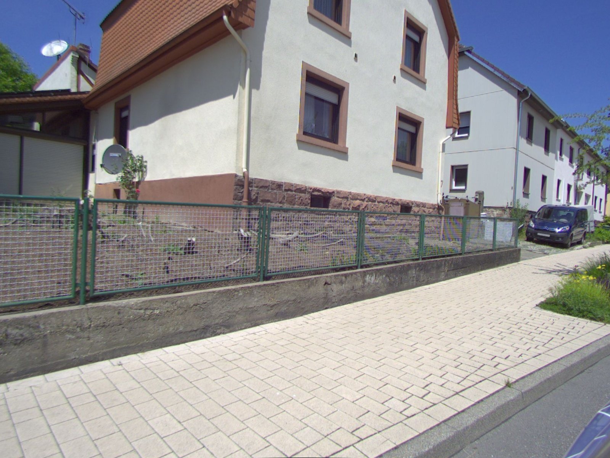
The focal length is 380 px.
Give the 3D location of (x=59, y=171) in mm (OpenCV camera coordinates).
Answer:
(-8953, -2008, 13798)

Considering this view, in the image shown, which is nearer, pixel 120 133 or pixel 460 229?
pixel 460 229

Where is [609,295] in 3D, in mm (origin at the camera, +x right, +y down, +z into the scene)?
(4946, 1033, 6136)

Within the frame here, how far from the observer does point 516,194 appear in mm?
18917

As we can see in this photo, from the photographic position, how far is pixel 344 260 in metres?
5.87

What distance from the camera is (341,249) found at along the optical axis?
673cm

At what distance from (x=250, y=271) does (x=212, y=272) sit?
0.56m

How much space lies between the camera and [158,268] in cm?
428

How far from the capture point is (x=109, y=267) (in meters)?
4.04

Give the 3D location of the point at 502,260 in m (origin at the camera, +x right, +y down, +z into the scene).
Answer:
(5.39, 0.81, 10.30)

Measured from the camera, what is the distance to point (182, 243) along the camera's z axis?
16.4 feet

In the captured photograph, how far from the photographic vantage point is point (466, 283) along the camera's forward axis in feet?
25.4

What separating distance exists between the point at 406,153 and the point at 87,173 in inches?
466

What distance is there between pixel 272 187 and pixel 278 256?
2.75m

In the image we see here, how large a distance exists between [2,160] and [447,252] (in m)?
14.2

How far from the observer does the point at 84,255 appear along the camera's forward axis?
3720mm

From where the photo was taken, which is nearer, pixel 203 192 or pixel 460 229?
pixel 203 192

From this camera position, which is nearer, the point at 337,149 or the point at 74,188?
the point at 337,149

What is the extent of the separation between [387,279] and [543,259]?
8.70 m

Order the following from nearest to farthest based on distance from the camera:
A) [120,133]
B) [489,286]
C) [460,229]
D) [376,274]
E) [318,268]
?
[318,268]
[376,274]
[489,286]
[460,229]
[120,133]

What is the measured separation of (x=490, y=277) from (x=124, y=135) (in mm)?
11608

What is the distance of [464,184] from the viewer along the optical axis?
20729 millimetres

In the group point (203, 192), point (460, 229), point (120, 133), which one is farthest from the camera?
point (120, 133)
